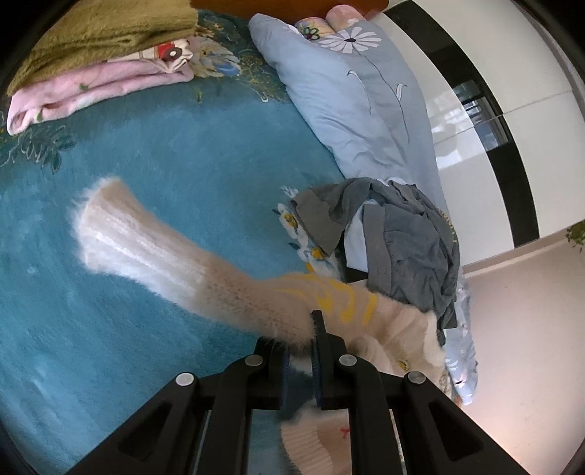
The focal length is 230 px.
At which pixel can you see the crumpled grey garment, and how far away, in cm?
(405, 241), 36.2 centimeters
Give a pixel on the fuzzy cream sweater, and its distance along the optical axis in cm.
(226, 284), 7.9 centimeters
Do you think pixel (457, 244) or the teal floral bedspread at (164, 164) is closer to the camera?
the teal floral bedspread at (164, 164)
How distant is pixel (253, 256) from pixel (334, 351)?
roughly 19.3 centimeters
